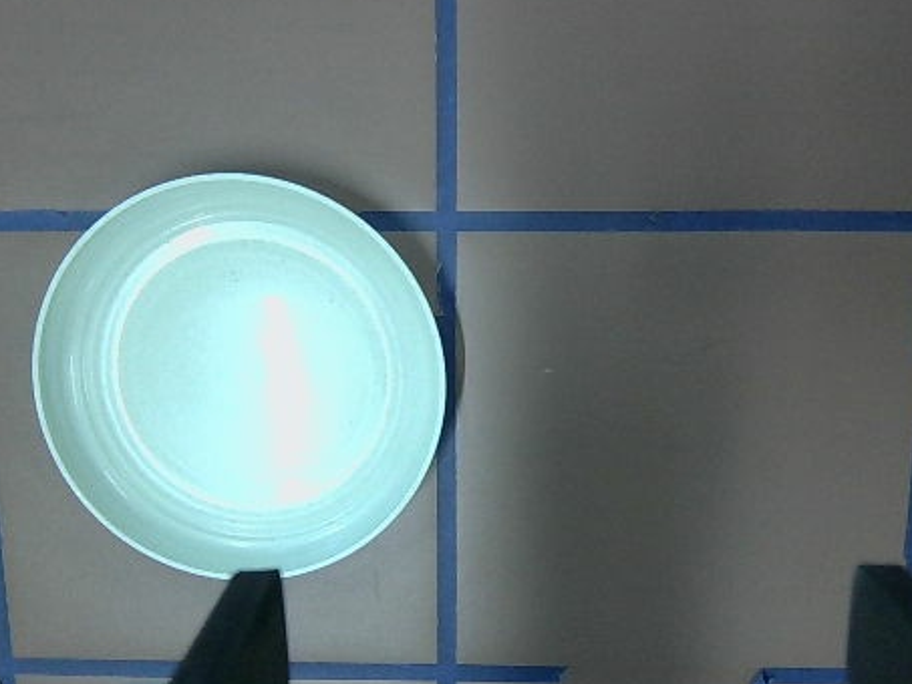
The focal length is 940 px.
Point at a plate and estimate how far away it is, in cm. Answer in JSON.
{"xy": [242, 367], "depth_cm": 46.7}
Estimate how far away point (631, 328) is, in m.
0.464
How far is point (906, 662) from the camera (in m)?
0.126
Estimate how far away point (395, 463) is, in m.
0.466
